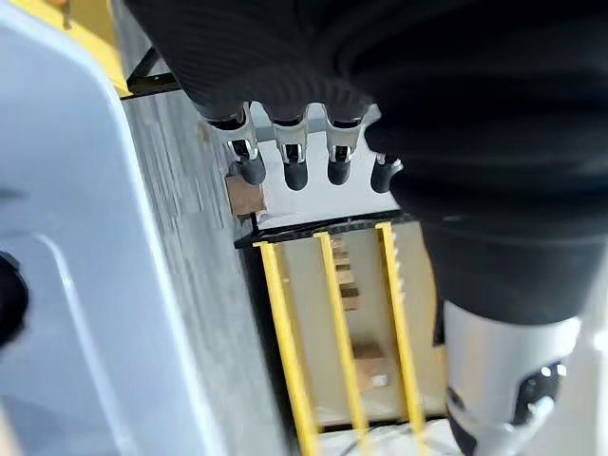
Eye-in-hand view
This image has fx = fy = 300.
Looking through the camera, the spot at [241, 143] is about 5.7 inches away.
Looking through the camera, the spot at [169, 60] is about 2.9 inches away.
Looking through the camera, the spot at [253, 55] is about 2.7 inches away.
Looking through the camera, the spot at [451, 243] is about 2.4 inches away.
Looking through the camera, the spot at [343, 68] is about 2.4 inches away.
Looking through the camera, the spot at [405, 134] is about 2.3 inches away.
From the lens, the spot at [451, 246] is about 2.4 inches away.
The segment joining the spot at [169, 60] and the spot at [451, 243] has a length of 3.1 inches.
